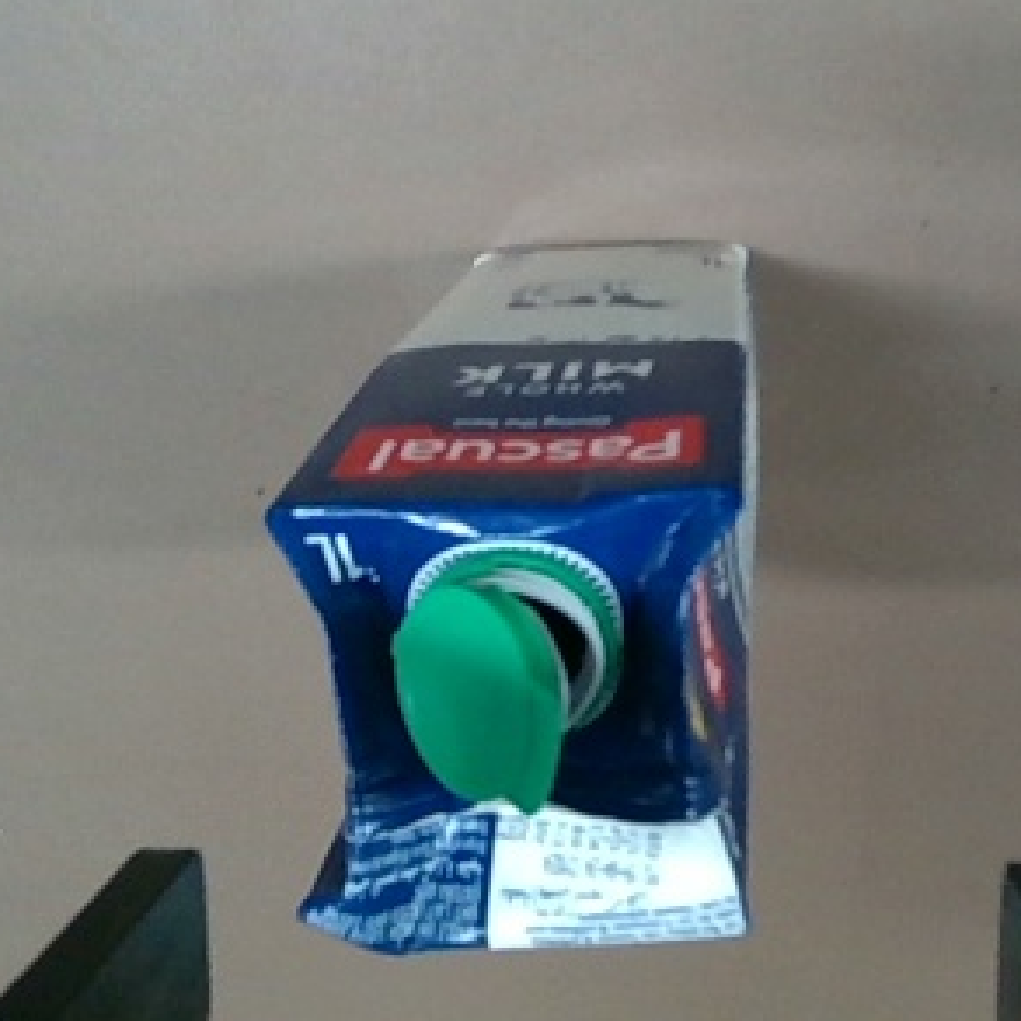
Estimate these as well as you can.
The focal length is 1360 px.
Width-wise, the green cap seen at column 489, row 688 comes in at 0.030 m.
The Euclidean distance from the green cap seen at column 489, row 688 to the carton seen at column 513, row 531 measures 0.023 m.
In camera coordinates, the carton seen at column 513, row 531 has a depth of 0.189 m.
